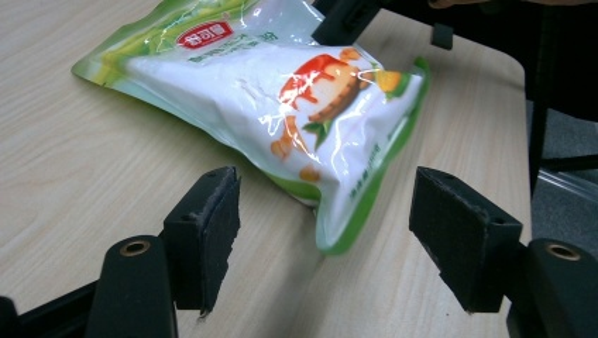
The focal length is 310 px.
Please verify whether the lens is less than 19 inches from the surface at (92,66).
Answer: yes
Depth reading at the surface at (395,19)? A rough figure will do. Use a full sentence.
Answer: The z-distance from the camera to the surface at (395,19) is 13 inches.
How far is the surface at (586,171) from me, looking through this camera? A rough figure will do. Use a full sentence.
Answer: The surface at (586,171) appears at a camera distance of 47 inches.
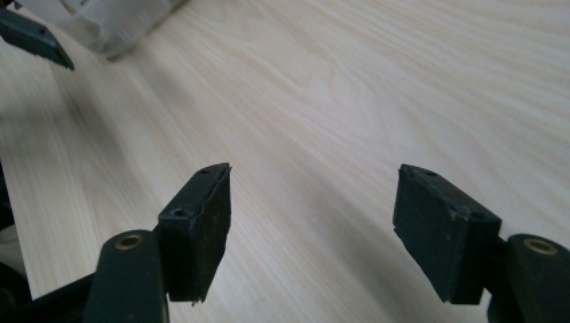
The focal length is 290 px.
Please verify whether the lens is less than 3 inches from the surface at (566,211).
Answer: no
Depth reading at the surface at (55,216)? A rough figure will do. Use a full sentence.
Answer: The z-distance from the camera to the surface at (55,216) is 9 inches.
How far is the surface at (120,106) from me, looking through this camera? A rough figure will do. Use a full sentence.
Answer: The surface at (120,106) appears at a camera distance of 10 inches.
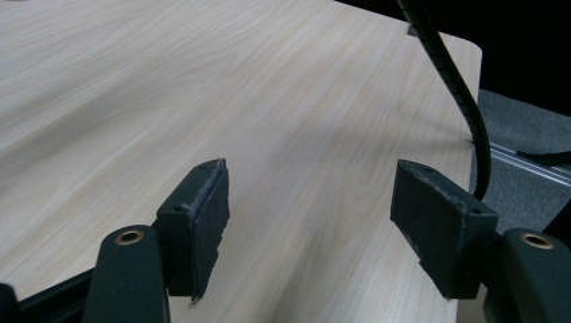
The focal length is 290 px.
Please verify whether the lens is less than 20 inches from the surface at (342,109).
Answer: yes
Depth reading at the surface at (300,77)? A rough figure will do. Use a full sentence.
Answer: The z-distance from the camera to the surface at (300,77) is 11 inches.
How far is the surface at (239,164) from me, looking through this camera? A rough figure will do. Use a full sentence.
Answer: The surface at (239,164) appears at a camera distance of 8 inches.
